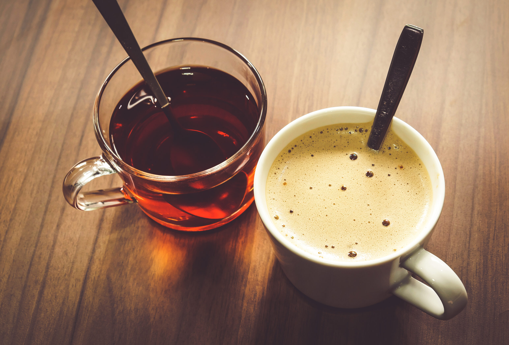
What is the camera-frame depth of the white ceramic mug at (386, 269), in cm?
31.3
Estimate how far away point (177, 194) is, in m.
0.35
